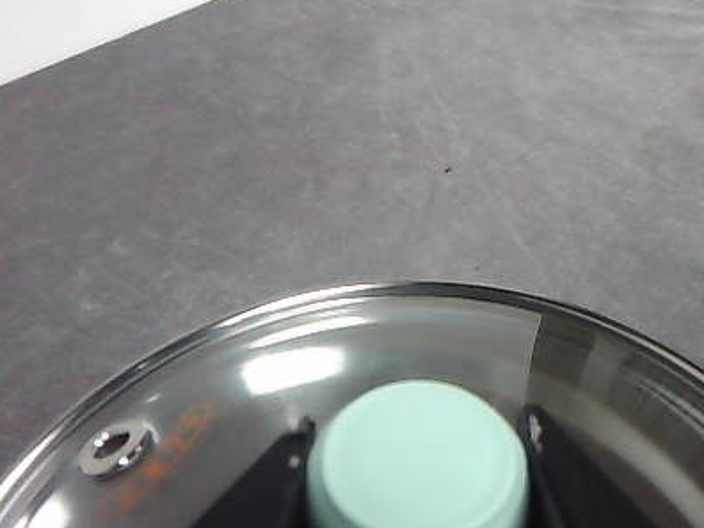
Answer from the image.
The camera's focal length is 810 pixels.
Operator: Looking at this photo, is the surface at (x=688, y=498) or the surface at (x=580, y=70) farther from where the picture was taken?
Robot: surface at (x=580, y=70)
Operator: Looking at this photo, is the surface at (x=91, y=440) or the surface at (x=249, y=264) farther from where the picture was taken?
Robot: surface at (x=249, y=264)
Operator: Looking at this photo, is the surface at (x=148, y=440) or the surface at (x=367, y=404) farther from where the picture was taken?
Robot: surface at (x=148, y=440)
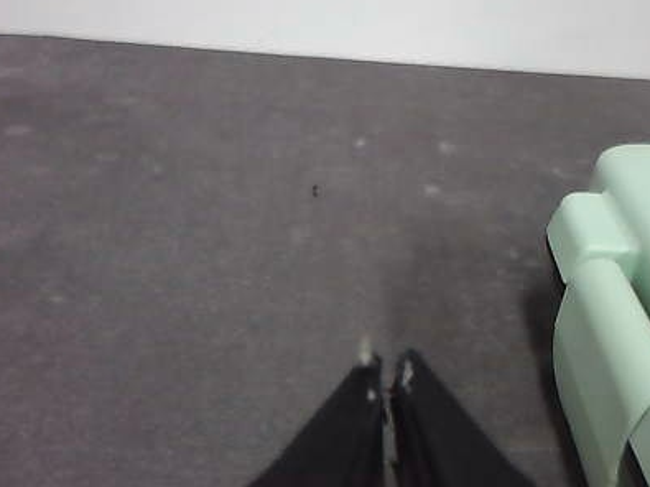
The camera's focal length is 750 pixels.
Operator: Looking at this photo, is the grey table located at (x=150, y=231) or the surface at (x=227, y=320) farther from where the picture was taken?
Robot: grey table located at (x=150, y=231)
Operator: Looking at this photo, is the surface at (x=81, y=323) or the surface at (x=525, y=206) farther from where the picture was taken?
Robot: surface at (x=525, y=206)
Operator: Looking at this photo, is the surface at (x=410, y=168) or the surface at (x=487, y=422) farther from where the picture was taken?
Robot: surface at (x=410, y=168)
